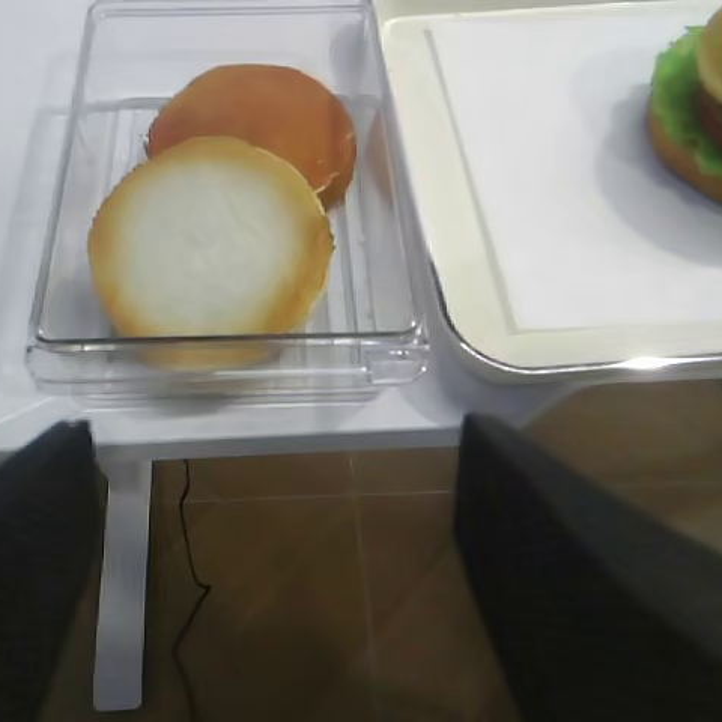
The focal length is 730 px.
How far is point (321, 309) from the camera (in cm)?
31.3
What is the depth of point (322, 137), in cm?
33.6
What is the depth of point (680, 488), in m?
1.05
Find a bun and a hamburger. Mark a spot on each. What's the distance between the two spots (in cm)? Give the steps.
Bun: at (269, 106), depth: about 34.4 cm
Hamburger: at (700, 81), depth: about 33.8 cm
Gap in the image plane: about 19.6 cm
Depth gap = 34.4 - 33.8 = 0.6 cm
Straight-line distance = sqrt(gap in the image plane^2 + depth gap^2) = sqrt(19.6^2 + 0.6^2) = 19.6 cm
